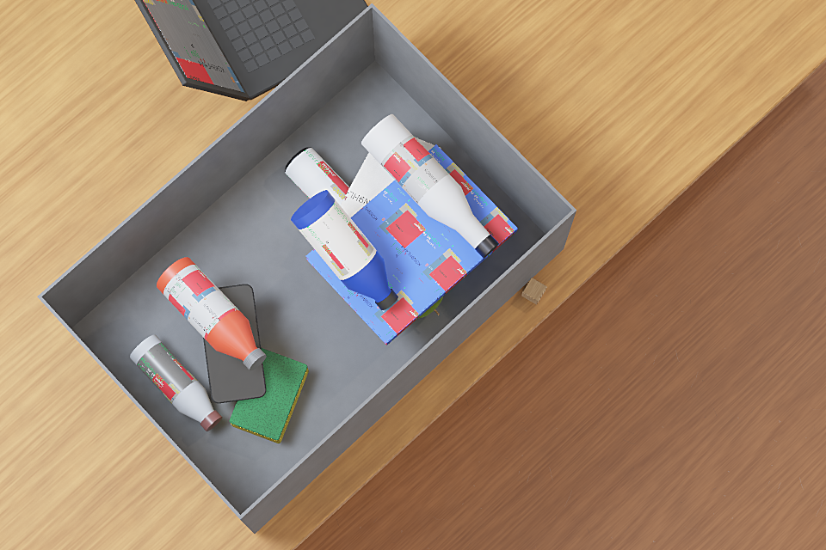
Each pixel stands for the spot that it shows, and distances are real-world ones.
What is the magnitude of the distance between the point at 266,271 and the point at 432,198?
0.297 meters

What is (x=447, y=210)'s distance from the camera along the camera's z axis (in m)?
2.523

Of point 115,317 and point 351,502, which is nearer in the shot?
point 115,317

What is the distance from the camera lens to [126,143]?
271.7cm

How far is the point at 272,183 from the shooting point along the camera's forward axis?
270.0 cm

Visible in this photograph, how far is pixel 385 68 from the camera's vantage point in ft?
8.938

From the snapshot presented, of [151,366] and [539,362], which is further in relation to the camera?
[539,362]

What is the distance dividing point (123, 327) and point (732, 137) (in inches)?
36.47

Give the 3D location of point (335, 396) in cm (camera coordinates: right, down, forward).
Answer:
(-11.0, 17.2, 263.0)

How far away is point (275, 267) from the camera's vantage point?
267.2 cm

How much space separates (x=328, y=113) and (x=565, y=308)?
74.2 cm

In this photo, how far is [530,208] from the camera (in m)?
2.643

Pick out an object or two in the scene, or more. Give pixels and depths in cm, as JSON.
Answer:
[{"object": "bottle", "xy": [210, 312], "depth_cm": 249.7}]

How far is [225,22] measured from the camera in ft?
9.003

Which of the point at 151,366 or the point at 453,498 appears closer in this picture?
the point at 151,366

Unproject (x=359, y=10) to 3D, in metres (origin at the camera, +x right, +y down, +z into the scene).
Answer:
(-0.080, -0.392, 2.749)

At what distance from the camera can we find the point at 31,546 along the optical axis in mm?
2587

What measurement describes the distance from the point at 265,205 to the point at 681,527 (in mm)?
995
